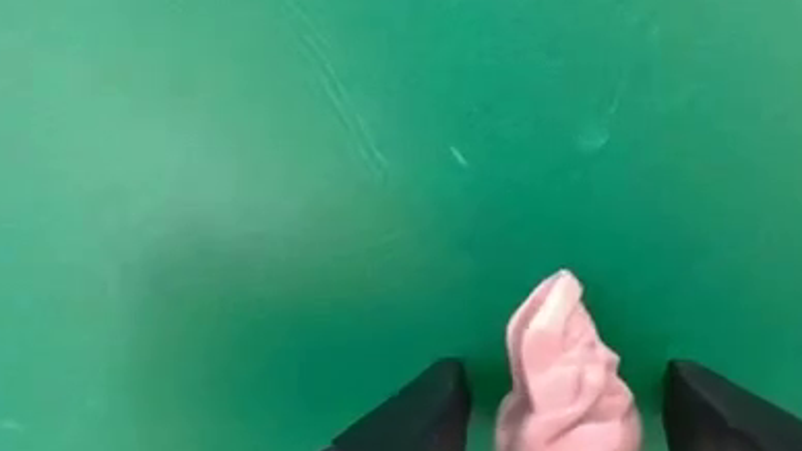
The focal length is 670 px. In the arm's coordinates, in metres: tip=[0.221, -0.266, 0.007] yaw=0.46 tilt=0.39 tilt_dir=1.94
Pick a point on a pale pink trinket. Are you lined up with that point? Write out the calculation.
Pale pink trinket: pixel (563, 406)
Spot straight below the gripper: (564, 393)
Gap right in the picture ~ -0.002 m
Gap up in the picture ~ 0.000 m
Picture right, in the arm's axes = (cos(yaw), sin(yaw)) = (cos(0.46), sin(0.46)) = (0.896, 0.444)
Picture up, in the arm's axes = (-sin(yaw), cos(yaw)) = (-0.444, 0.896)
Move = gap right * picture right + gap up * picture up = -0.002 * (0.896, 0.444) + 0.000 * (-0.444, 0.896) = (-0.002, -0.001) m
New position = tip + move = (0.221, -0.266) + (-0.002, -0.001) = (0.219, -0.267) m
Length of the move = sqrt((-0.002)**2 + (-0.001)**2) = 0.002 m
Lined up (within 0.02 m)? 0.002 < 0.02, so yes
